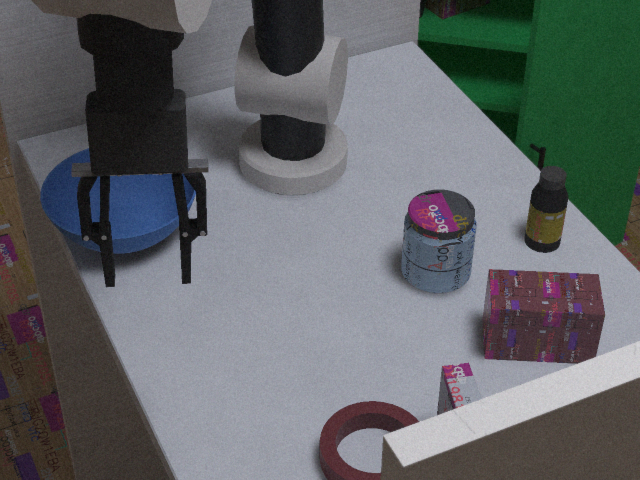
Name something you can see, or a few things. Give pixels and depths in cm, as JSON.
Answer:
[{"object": "box", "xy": [542, 316], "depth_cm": 126.9}, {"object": "bottle", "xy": [547, 211], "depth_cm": 140.8}]

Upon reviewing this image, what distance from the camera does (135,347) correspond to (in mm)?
1329

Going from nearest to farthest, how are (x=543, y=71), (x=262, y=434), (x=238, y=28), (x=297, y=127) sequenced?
1. (x=262, y=434)
2. (x=297, y=127)
3. (x=238, y=28)
4. (x=543, y=71)

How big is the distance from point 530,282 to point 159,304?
1.367ft

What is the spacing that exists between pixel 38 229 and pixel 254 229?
0.404 m

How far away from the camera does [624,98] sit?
94.46 inches

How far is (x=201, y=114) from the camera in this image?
5.451ft

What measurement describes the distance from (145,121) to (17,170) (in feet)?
2.388

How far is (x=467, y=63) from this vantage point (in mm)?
2696

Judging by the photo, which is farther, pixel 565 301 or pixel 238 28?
pixel 238 28

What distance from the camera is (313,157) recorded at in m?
1.532

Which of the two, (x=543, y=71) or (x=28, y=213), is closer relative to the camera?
(x=28, y=213)

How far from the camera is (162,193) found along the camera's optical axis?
59.20 inches

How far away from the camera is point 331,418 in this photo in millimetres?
1222

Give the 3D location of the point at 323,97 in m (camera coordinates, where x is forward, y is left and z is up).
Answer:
(1.436, -0.004, 0.169)

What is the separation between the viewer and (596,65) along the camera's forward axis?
89.52 inches

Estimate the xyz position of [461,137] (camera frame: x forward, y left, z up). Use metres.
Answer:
(1.624, -0.189, 0.137)

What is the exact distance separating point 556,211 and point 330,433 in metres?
0.401
